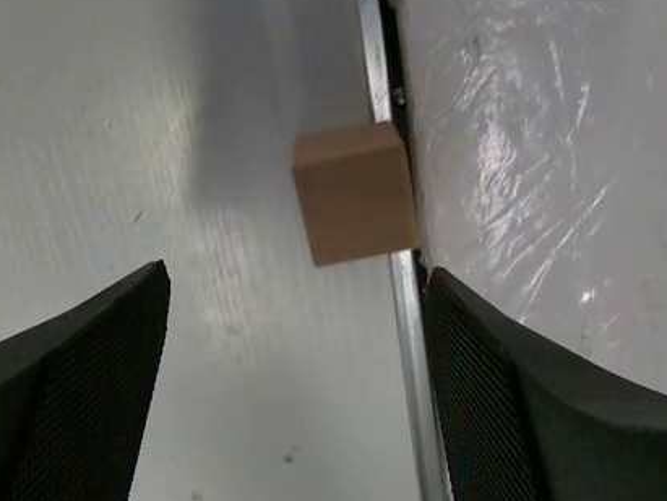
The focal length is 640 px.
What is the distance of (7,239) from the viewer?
0.199 m

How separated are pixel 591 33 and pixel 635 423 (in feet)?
0.474

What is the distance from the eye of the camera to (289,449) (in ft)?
0.773

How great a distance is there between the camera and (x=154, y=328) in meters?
0.140

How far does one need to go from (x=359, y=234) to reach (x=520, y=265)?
0.063m

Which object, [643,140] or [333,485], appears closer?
[643,140]

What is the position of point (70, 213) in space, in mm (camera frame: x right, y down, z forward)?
(-82, -12, 196)

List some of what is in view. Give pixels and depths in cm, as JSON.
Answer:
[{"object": "tan block", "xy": [354, 193], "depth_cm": 16.5}, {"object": "glossy edge strip", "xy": [533, 101], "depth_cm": 18.3}]

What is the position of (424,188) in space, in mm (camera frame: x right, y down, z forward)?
(28, -19, 193)

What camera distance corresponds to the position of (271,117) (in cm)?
18.6

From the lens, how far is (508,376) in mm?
86

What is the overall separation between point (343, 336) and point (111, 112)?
0.103 metres

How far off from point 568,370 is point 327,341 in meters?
0.134

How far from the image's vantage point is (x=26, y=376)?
8.3 cm

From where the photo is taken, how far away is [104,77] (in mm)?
179

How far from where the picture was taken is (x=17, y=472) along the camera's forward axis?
0.080m

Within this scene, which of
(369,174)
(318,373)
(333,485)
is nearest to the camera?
(369,174)

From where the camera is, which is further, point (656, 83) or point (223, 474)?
point (223, 474)
